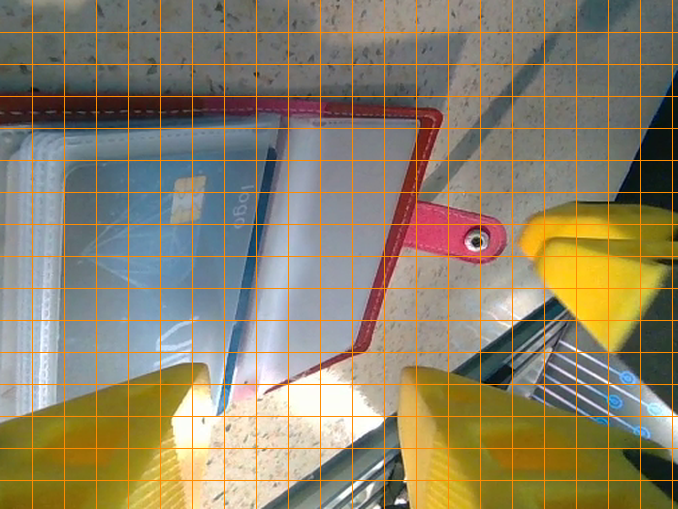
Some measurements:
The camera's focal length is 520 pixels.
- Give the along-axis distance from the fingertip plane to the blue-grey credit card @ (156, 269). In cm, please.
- 2.9cm.
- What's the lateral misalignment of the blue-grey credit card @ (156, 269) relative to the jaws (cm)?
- Left by 3.3cm.
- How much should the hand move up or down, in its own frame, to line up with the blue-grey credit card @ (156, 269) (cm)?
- Up by 0.6cm.
